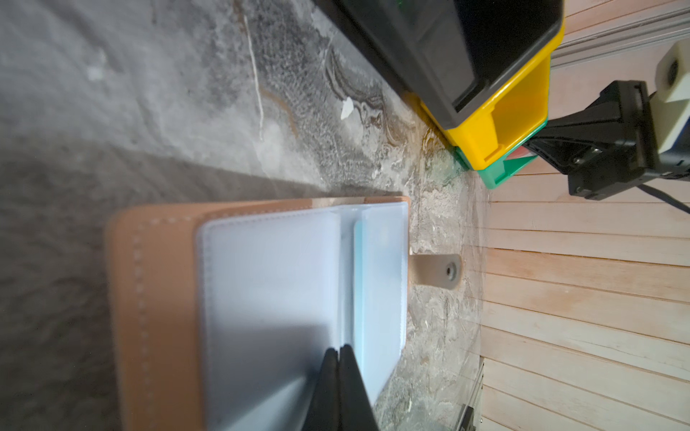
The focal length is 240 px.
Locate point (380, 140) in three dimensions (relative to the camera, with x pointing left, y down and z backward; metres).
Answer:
(-0.025, -0.045, -0.143)

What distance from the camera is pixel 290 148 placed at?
0.090 meters

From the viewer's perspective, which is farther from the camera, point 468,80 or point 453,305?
point 453,305

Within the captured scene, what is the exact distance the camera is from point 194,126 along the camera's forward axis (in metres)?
0.065

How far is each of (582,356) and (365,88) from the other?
30.45 inches

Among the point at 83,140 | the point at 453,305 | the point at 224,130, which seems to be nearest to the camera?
the point at 83,140

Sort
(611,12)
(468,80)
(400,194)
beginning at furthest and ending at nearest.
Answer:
(611,12) → (400,194) → (468,80)

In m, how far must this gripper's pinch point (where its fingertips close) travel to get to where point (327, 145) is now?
0.084

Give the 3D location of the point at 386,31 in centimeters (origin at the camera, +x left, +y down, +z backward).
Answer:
(-1.7, -6.2, -8.4)

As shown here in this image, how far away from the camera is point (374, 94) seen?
135mm

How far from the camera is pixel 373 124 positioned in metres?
0.136

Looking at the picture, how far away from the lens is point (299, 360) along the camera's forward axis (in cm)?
8.1

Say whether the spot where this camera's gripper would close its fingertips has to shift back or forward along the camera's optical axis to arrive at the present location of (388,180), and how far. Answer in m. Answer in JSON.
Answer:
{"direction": "forward", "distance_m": 0.060}

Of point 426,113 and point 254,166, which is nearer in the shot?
point 254,166

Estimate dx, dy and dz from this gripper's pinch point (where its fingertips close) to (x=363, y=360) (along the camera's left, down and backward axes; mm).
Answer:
(-14, 12, -23)

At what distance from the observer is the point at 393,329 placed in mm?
147

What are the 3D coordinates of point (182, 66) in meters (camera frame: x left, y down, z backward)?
(0.039, -0.037, -0.062)

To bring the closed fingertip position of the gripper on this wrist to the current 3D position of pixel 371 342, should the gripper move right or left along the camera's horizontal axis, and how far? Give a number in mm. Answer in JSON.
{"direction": "right", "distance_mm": 18}

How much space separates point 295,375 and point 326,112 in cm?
9.5

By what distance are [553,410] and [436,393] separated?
55.4cm

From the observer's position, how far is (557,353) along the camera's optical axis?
57.5 centimetres

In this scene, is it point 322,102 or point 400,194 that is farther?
point 400,194

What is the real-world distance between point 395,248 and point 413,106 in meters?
0.103

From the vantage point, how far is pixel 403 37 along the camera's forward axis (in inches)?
3.45

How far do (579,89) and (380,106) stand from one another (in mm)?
746

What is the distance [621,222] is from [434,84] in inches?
27.97

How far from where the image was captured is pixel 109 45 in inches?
2.01
